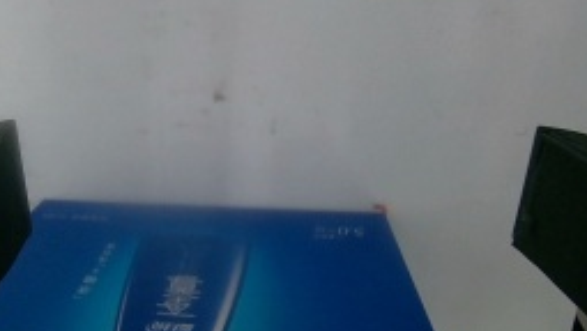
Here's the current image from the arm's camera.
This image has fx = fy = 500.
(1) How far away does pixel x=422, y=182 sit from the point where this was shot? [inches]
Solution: 13.8
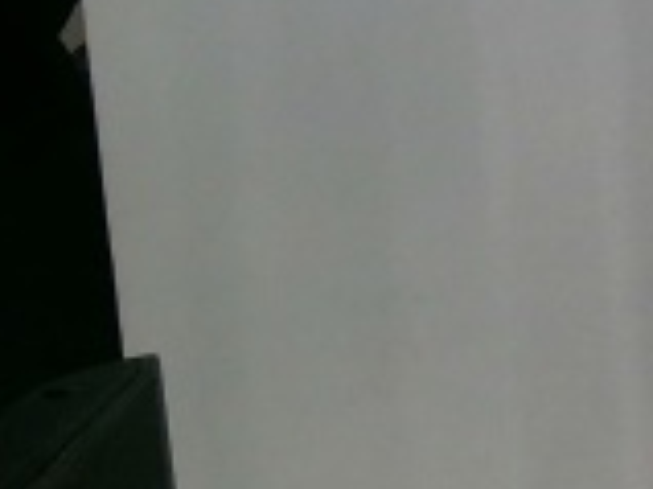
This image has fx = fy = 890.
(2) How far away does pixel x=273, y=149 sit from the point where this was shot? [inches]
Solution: 8.8
